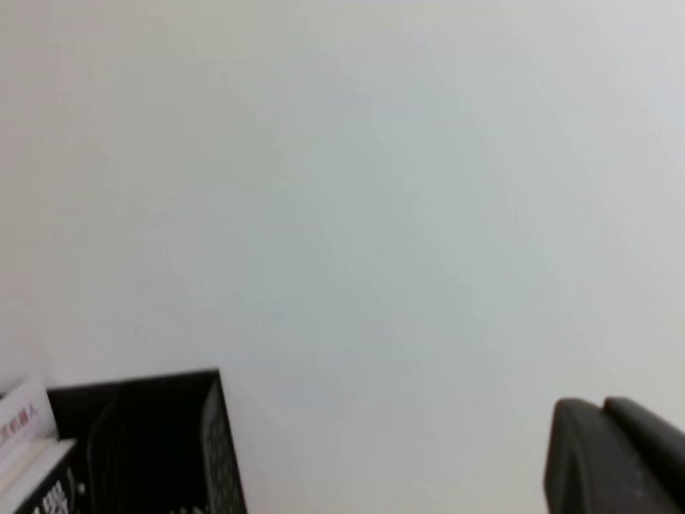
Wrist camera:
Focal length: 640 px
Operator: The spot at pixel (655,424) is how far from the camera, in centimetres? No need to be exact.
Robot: 10
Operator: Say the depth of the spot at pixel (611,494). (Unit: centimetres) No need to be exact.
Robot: 8
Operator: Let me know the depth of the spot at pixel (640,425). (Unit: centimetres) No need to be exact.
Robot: 10
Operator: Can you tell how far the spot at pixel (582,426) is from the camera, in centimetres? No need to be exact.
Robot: 10
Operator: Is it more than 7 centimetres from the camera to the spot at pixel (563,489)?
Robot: Yes.
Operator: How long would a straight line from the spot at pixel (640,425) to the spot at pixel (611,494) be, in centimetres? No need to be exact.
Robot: 2
